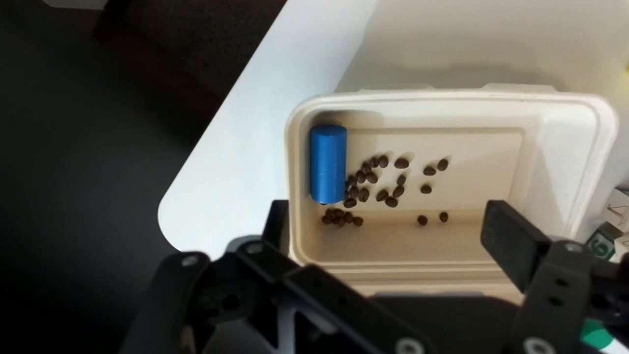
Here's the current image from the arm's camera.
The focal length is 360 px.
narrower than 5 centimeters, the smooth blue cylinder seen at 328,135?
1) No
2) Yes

2) Yes

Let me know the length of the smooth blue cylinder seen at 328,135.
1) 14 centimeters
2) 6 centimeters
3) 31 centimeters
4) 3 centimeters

2) 6 centimeters

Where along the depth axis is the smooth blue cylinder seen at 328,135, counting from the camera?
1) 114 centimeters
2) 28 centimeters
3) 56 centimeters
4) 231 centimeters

2) 28 centimeters

